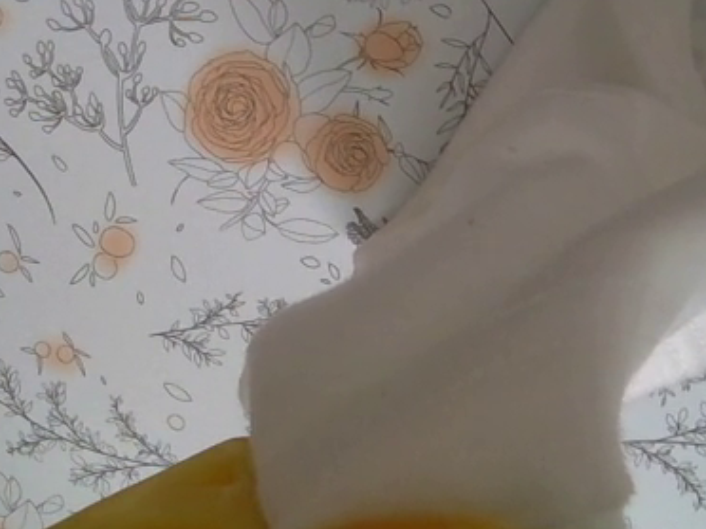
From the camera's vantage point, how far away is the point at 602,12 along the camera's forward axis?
244mm

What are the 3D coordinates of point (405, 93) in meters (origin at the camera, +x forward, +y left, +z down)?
(0.254, -0.018, -0.059)

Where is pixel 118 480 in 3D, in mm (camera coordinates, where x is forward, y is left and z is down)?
(273, 87, 80)

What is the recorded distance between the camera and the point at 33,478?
0.27 metres

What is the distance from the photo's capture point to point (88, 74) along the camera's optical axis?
0.826ft

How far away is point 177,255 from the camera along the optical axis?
261 millimetres

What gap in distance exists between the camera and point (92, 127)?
0.25 meters

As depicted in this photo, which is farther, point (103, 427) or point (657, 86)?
point (103, 427)

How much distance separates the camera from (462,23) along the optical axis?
0.25 m

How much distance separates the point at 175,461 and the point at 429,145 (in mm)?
147

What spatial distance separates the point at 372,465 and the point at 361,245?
18.1cm

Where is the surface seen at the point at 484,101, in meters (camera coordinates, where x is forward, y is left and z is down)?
(0.249, -0.043, -0.055)

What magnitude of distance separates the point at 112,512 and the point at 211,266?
0.19 m

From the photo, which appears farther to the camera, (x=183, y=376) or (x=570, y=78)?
(x=183, y=376)

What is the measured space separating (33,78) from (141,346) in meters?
0.10

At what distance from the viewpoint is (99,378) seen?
0.27 m

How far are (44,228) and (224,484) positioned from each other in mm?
208

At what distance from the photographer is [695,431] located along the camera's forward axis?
0.27 meters

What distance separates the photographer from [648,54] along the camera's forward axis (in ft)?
0.80

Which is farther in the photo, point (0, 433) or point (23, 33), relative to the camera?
point (0, 433)
